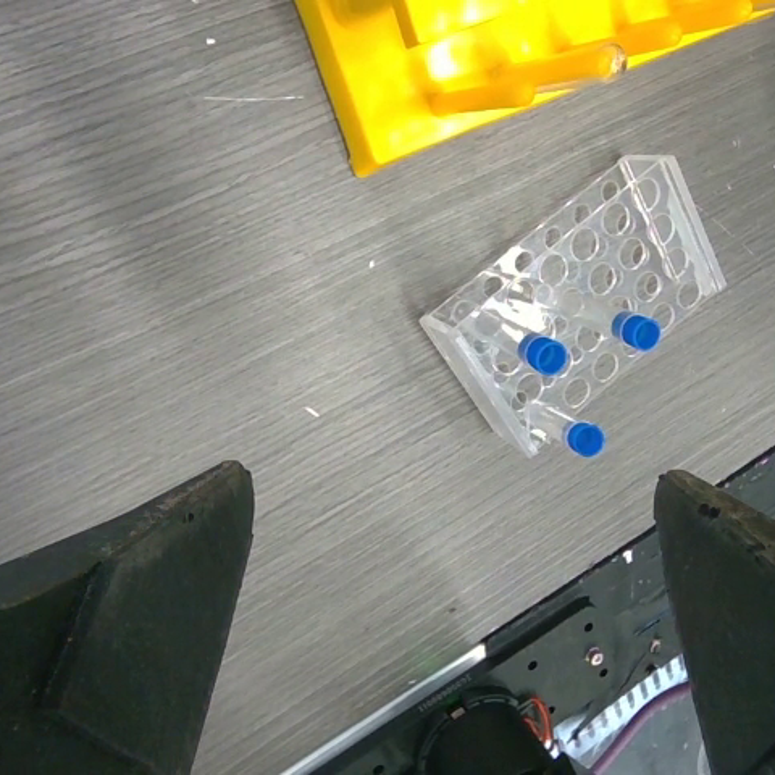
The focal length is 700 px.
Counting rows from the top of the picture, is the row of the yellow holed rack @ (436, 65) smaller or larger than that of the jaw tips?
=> The row number is smaller for the yellow holed rack @ (436, 65).
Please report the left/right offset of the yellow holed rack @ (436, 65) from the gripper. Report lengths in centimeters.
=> 0.8cm left or so.
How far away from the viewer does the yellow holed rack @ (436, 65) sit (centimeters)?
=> It's 27.4cm away.
